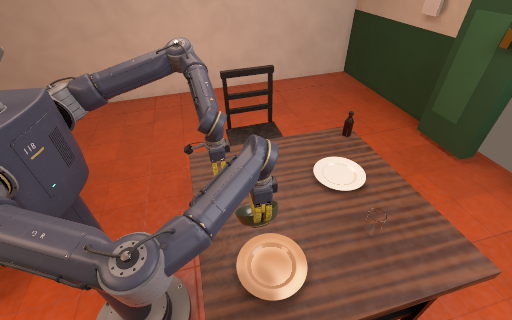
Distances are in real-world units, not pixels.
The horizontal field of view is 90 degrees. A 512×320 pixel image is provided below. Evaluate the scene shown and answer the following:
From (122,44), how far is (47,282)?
9.575 feet

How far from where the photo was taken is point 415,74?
306.1cm

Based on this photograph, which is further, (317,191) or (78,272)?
(317,191)

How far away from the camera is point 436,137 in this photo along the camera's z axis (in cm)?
268.1

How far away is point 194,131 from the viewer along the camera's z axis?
122.26 inches

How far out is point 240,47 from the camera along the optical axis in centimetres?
380.5

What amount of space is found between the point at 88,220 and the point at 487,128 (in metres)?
3.038

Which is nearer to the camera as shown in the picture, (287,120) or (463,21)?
(463,21)

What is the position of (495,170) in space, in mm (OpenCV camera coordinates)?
(2263, 99, 2417)

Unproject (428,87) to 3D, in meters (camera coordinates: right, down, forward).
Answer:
(1.972, -0.829, 2.924)

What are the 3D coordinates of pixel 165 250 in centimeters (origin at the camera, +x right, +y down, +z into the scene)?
(-15.3, 15.3, 43.3)

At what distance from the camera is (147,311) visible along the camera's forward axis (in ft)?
4.552

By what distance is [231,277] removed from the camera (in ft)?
3.022

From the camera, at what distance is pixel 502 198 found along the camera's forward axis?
214.9 centimetres

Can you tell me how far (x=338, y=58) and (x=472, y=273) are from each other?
4070 millimetres

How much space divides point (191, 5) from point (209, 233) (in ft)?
11.970

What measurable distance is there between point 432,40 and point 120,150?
3620mm

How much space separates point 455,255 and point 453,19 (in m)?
2.634

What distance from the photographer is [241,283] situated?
0.885 metres

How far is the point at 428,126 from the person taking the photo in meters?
2.751

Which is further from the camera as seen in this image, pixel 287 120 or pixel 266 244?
pixel 287 120

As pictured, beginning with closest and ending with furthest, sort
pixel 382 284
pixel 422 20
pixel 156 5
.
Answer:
1. pixel 382 284
2. pixel 422 20
3. pixel 156 5

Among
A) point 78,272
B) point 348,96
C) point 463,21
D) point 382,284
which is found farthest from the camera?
point 348,96
